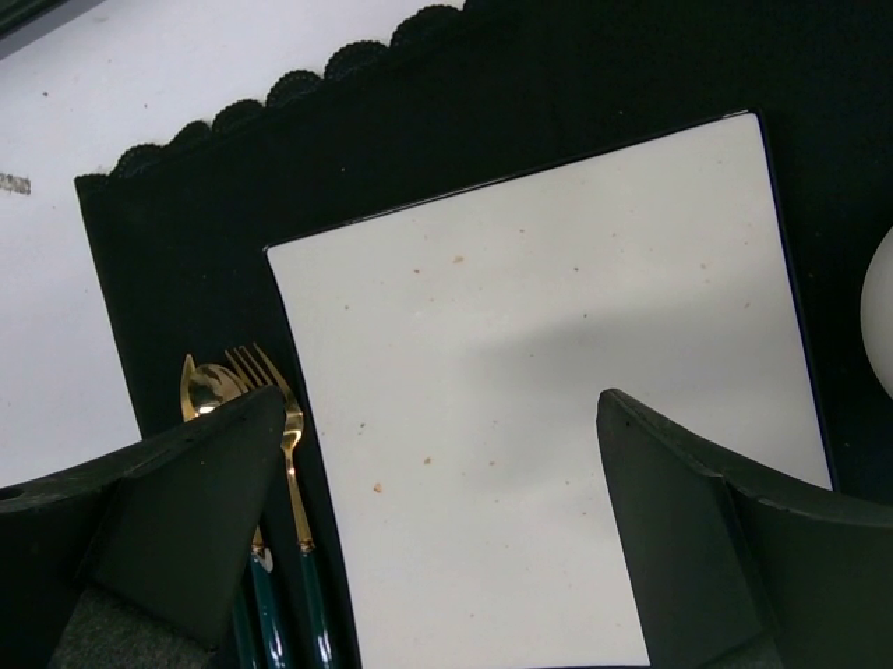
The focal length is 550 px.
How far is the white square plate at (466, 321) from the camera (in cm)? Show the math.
Real size: about 20.9 cm
Edges: (327, 473), (804, 363)
Size in pixels = sqrt((804 - 327)^2 + (473 - 363)^2) = 490 px
Depth = focal length * real size / size in pixels = 550 * 20.9 / 490 = 23.5 cm
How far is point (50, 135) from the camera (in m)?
0.324
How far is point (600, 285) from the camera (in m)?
0.225
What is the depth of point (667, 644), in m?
0.099
